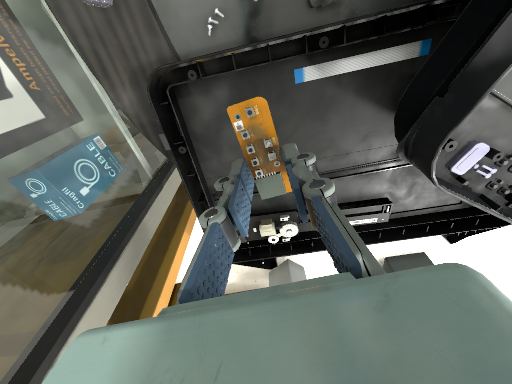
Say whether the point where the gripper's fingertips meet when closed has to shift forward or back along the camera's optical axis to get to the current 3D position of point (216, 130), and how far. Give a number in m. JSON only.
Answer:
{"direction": "forward", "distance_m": 0.085}

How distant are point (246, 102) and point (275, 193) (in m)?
0.083

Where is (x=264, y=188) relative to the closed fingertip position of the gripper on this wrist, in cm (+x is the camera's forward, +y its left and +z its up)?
(2.7, 0.1, -1.0)

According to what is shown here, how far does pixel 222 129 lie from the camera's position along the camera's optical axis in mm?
254

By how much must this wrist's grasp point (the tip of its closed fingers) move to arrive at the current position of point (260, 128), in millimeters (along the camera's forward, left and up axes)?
(-2, 5, 36)

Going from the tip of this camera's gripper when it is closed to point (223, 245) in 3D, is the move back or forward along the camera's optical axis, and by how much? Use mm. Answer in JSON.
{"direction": "back", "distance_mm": 58}

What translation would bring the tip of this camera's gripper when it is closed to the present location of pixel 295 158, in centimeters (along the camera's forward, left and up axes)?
(-2.4, -1.8, 0.9)

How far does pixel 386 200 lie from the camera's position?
1.000 feet

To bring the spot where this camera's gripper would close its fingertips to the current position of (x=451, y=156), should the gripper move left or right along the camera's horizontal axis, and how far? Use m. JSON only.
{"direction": "right", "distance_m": 0.117}

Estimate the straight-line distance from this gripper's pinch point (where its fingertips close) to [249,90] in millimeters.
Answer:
113

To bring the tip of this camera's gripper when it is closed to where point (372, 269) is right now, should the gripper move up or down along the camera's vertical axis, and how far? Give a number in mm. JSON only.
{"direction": "down", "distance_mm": 38}

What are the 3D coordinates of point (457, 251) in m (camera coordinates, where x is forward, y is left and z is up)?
(1.127, -1.048, -0.310)

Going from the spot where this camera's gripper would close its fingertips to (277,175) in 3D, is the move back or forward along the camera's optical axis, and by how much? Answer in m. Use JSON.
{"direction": "forward", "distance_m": 0.019}

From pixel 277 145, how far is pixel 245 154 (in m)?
0.027

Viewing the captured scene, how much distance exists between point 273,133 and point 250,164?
1.30 inches

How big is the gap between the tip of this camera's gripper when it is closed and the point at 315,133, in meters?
0.121

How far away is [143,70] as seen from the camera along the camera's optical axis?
0.222 meters

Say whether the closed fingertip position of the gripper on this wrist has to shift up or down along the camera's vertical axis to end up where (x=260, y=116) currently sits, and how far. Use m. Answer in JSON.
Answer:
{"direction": "up", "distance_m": 0.043}

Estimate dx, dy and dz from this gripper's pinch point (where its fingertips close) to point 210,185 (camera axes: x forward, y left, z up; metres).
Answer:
(0.129, 0.071, -0.004)

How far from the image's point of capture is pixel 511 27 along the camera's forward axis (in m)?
0.100
